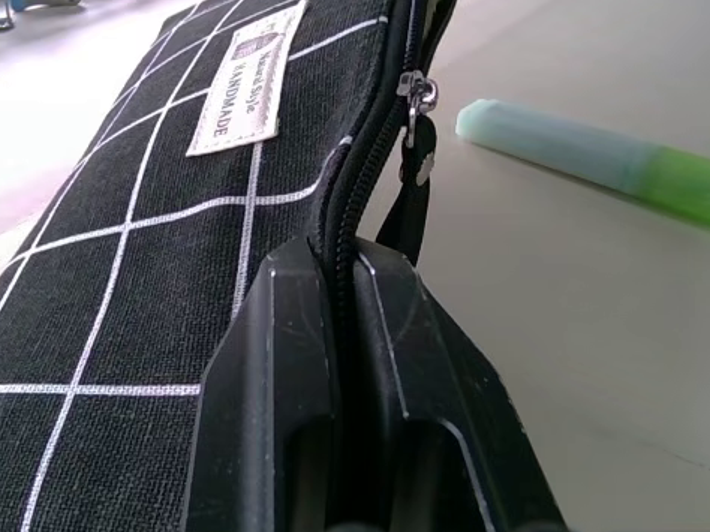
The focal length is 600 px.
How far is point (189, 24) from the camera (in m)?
0.216
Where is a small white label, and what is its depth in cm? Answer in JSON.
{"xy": [238, 117], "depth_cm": 14.6}
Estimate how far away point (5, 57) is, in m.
0.370
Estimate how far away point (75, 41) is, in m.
0.391
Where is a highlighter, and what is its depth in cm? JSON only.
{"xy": [704, 189], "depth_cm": 20.8}
